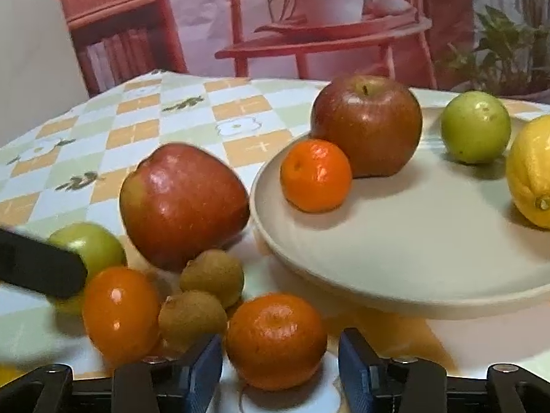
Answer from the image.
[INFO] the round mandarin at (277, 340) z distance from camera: 13.4 centimeters
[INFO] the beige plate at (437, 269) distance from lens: 20.1 centimeters
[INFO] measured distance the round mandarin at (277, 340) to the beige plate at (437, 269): 9.9 centimeters
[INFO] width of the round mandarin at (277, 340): 3.2 centimeters
